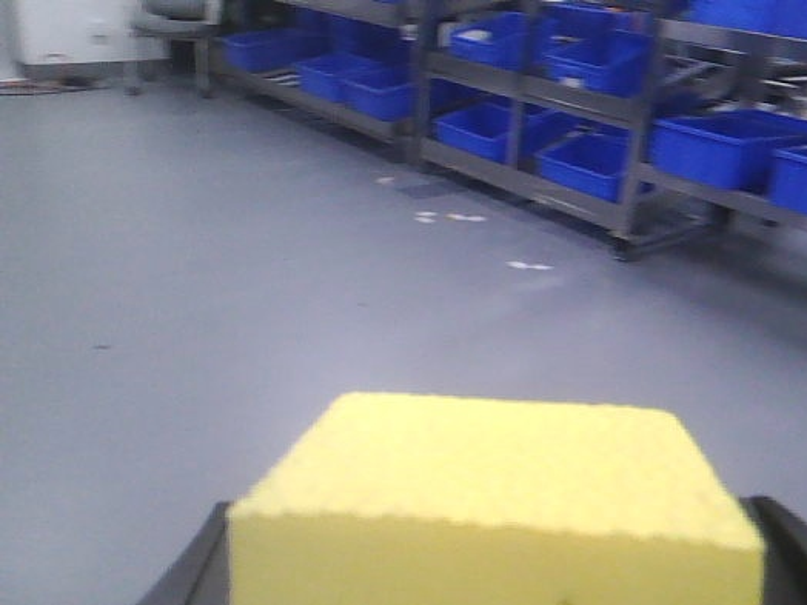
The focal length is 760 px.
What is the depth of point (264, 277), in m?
2.57
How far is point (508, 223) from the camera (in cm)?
321.0
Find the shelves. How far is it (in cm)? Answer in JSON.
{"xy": [616, 93], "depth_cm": 305.6}
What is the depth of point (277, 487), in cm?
8.3
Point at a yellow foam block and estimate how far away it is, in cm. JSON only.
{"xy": [493, 553], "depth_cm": 7.7}
